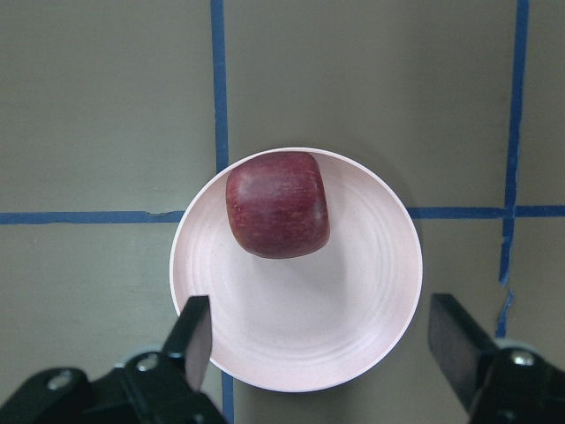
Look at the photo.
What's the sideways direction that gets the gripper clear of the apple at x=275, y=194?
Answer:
right
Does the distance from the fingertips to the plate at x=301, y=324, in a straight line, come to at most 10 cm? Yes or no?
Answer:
no
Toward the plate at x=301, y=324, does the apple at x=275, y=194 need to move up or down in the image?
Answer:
down
